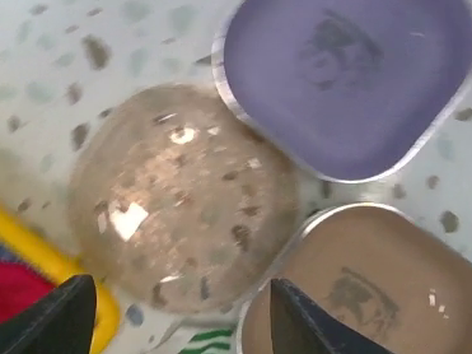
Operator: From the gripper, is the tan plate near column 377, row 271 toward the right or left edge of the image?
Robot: Right.
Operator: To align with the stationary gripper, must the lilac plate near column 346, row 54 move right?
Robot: No.
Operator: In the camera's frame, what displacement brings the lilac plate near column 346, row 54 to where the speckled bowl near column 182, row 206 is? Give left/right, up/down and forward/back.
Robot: Left 11.3 cm / down 10.5 cm / forward 1.2 cm.
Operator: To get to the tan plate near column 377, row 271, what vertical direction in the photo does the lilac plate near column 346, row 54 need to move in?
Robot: Down.
